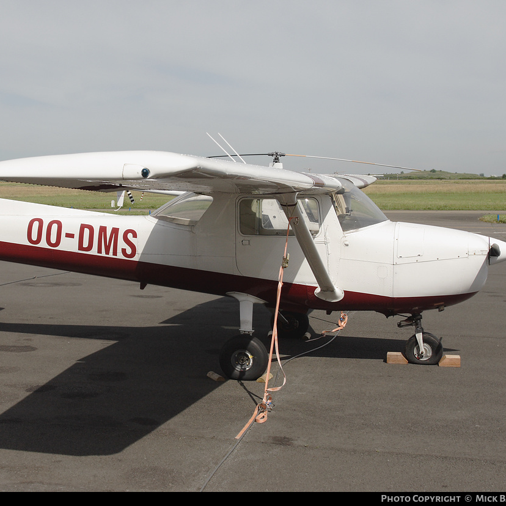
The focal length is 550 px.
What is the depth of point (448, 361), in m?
6.770
